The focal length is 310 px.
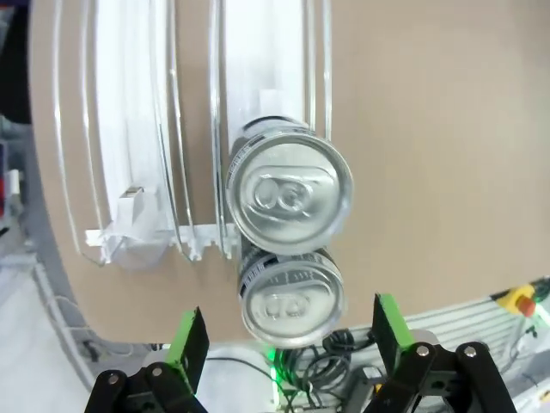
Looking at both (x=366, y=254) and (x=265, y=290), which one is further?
(x=366, y=254)

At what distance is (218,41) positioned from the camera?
0.740 ft

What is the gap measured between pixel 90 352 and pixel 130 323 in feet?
4.947

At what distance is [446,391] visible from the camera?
90 mm

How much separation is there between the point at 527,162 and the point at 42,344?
1876 millimetres

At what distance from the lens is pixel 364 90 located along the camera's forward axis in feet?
0.849

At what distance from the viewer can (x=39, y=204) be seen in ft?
3.631

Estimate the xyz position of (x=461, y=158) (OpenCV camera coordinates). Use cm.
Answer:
(19.7, -6.9, 29.5)

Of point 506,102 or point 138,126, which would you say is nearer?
point 138,126

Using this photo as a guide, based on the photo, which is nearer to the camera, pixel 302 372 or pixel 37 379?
pixel 302 372

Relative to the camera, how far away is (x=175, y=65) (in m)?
0.228

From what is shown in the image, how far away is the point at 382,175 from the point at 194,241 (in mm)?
191

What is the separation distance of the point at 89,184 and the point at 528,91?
1.660 ft

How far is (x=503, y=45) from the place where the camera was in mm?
250

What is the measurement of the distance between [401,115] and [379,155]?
45 mm

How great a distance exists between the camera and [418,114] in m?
0.272

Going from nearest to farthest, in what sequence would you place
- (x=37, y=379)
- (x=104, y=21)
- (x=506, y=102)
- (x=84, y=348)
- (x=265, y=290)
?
(x=265, y=290)
(x=104, y=21)
(x=506, y=102)
(x=37, y=379)
(x=84, y=348)

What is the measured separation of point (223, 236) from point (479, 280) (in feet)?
1.127

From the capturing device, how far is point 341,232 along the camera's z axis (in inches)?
12.09

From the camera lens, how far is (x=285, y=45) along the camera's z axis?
23.1 centimetres

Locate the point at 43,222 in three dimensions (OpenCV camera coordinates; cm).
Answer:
(-109.2, -0.1, 113.7)

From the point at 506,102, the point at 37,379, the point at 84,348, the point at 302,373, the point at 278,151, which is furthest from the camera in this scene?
the point at 84,348

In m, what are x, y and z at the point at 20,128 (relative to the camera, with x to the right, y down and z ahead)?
(-1.151, -0.414, 0.978)
